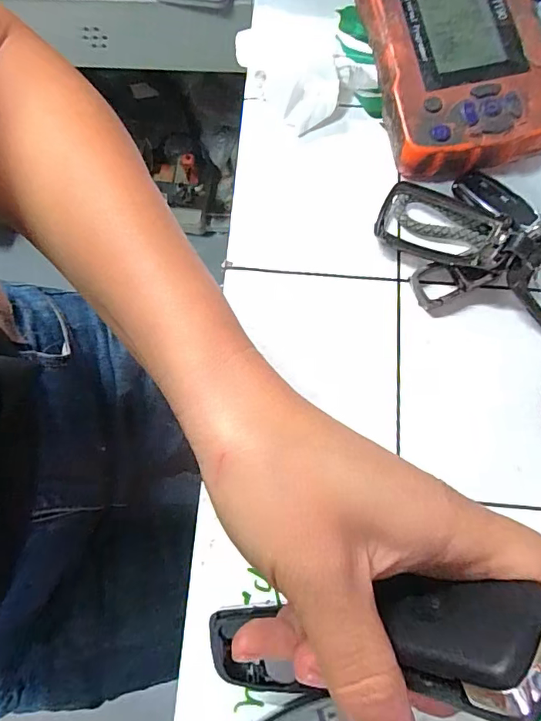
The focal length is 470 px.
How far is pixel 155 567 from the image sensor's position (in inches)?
14.67

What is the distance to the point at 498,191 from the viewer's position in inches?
10.65

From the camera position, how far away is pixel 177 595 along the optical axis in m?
0.377

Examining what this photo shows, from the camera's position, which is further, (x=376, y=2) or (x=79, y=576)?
(x=79, y=576)

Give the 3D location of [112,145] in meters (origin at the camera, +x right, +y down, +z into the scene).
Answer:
(-0.067, -0.092, 0.188)

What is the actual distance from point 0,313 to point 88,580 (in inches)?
8.08

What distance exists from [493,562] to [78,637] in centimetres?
33.2

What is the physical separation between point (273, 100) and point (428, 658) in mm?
295

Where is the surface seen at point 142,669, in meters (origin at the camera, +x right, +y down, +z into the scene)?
(-0.098, 0.232, 0.382)

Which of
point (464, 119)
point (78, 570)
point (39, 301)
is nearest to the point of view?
point (464, 119)

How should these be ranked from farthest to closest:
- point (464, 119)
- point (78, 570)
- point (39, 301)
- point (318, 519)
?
point (39, 301) > point (78, 570) > point (464, 119) > point (318, 519)

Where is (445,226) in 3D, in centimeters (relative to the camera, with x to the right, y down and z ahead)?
(10.5, -8.2, 27.7)

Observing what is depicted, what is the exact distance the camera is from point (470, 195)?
0.270 m

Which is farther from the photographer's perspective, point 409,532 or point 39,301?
point 39,301

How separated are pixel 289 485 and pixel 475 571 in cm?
5.5

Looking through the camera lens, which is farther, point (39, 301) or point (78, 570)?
point (39, 301)

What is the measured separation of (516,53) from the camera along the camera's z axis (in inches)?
10.05

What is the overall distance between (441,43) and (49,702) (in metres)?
0.529

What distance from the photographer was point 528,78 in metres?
0.252

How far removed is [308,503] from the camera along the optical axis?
132 millimetres

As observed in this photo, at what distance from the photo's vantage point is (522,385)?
26.8 centimetres

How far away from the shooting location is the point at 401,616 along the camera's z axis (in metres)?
0.136

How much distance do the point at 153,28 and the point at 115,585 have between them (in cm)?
56.9
